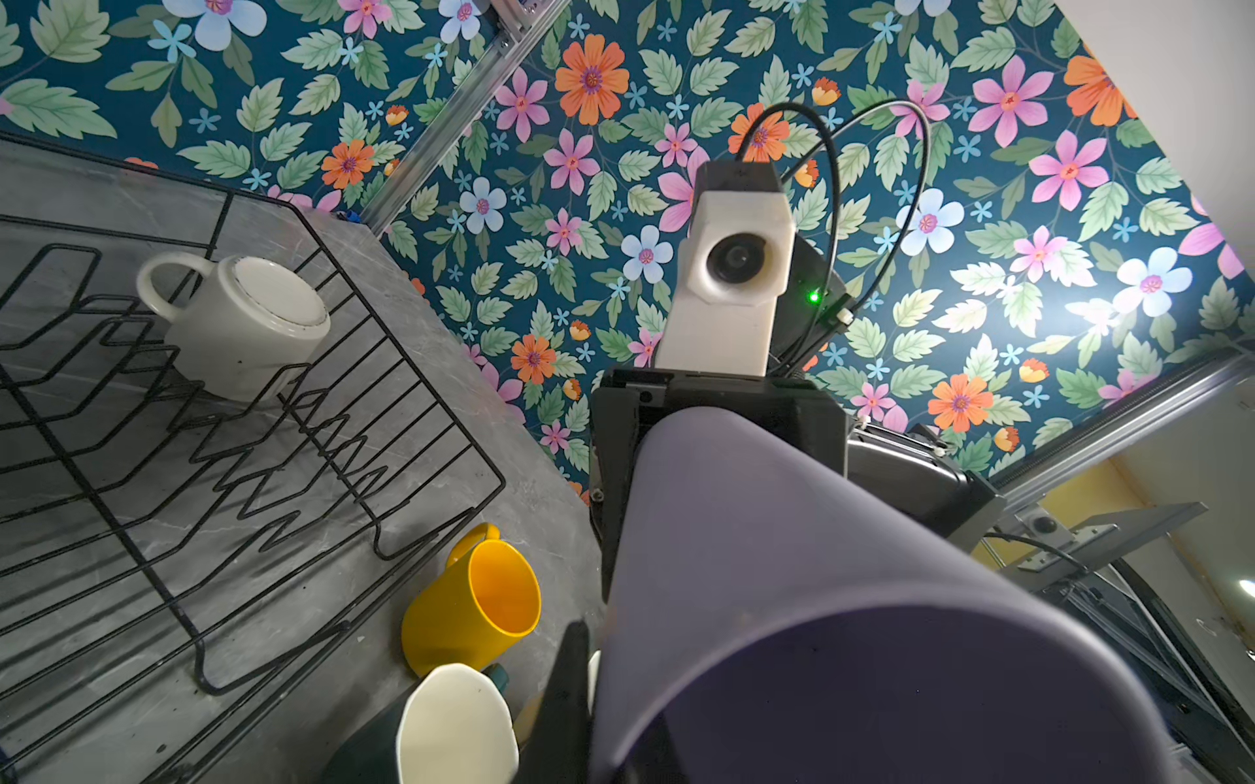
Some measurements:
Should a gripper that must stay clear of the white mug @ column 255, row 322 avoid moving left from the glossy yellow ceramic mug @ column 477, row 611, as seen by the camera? Yes
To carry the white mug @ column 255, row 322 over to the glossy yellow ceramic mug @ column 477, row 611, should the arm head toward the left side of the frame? No
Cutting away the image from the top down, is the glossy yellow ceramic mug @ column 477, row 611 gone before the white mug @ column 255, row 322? No
